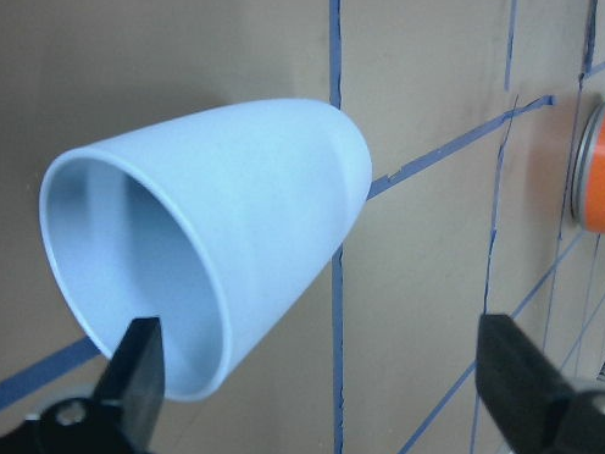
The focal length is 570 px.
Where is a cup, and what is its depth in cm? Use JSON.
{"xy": [198, 221], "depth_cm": 14.1}
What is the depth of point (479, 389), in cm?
13.4
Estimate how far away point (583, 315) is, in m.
0.950
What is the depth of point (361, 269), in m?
0.356
